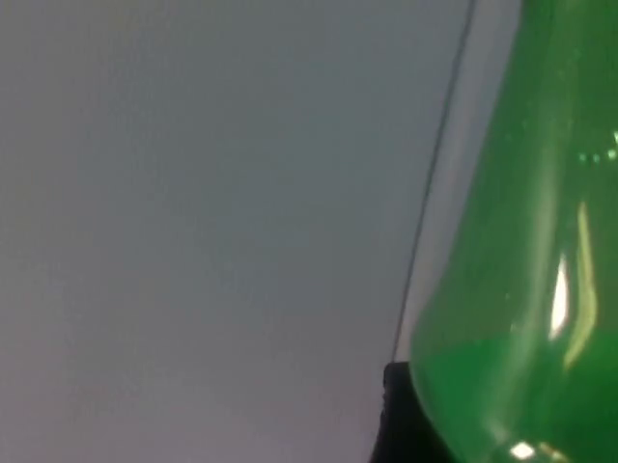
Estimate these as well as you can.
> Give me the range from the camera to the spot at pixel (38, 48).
30.5 cm
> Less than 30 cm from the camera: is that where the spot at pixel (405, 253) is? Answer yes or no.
no
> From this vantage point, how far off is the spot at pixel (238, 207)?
38.8 cm
